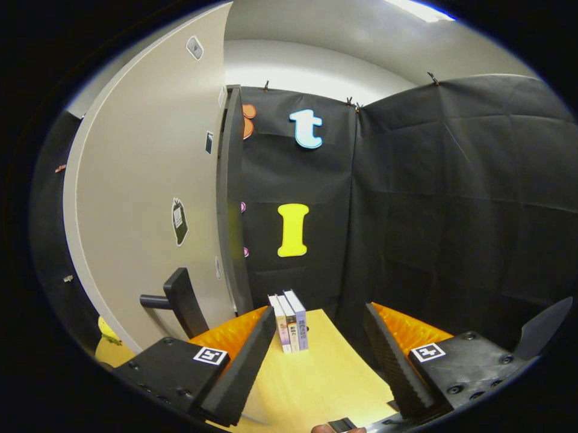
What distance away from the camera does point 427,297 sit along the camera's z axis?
59.9cm

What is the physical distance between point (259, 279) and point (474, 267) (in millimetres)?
958

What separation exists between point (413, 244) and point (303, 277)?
2.018 ft

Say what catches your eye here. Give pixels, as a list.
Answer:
- seemingly glossy wood-look tabletop (321, 373)

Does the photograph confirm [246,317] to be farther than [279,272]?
No

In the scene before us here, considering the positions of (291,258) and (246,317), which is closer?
(246,317)

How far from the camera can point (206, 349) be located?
0.223 ft

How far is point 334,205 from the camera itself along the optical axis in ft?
3.399

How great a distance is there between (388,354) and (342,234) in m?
1.037

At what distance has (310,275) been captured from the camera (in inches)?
41.30

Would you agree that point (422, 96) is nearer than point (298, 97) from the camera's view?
Yes

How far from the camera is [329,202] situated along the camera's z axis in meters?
1.026

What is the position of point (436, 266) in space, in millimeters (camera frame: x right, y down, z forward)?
(559, 222, 582)

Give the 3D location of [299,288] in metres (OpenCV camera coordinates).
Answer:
(0.048, 0.461, 1.038)

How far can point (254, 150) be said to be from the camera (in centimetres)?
87.3

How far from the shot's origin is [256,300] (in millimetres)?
967

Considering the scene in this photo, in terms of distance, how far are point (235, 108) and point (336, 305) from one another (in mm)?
1278

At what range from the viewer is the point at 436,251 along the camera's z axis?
1.937 feet
